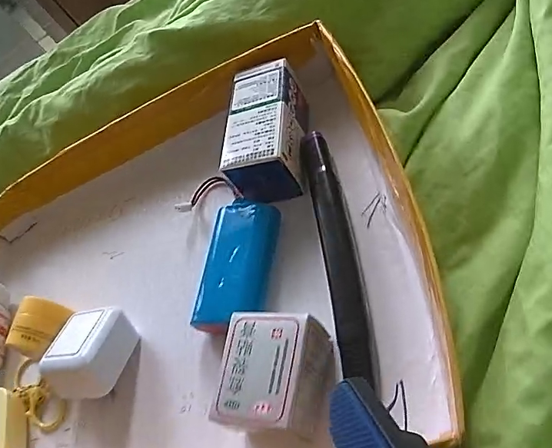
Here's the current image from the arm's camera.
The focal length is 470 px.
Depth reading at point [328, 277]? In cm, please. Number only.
20.5

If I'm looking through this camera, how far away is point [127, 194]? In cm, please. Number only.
31.2

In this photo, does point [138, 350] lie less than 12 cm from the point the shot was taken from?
Nope

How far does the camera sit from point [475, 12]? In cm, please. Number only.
24.6

